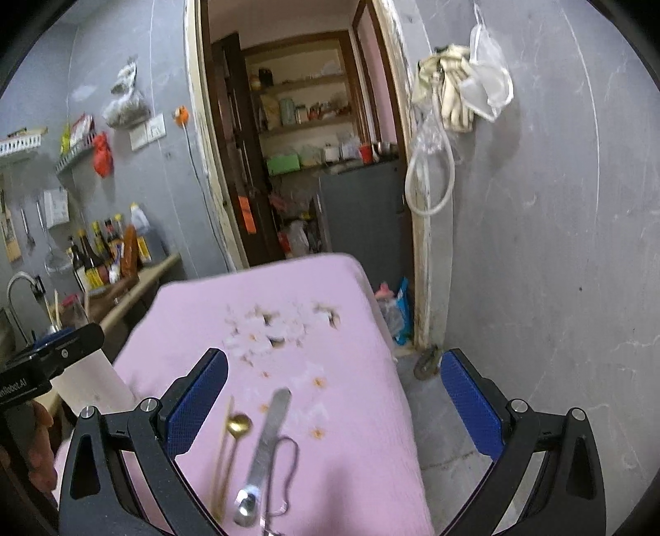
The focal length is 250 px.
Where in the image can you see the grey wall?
[557,248]

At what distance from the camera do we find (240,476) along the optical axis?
0.558 feet

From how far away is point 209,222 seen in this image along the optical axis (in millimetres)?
831

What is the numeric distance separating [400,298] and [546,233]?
872mm

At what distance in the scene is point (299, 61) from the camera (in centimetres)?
154.7

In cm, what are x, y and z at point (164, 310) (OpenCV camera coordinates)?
(-36.8, 7.0, 46.9)

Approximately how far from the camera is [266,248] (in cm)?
159.5

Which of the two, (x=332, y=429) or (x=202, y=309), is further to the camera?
(x=202, y=309)

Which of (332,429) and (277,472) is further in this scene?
(332,429)

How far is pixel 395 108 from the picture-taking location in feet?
2.502

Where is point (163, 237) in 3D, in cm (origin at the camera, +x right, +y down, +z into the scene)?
(-65.7, -16.0, 82.6)

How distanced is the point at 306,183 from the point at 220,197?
1.279 metres

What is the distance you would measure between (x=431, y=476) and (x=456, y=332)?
2.011 ft

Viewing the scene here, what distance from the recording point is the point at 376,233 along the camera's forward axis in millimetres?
1282

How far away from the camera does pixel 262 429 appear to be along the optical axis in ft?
0.718

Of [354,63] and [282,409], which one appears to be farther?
[354,63]

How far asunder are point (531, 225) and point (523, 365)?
0.375 metres

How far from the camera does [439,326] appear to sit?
1.096 m
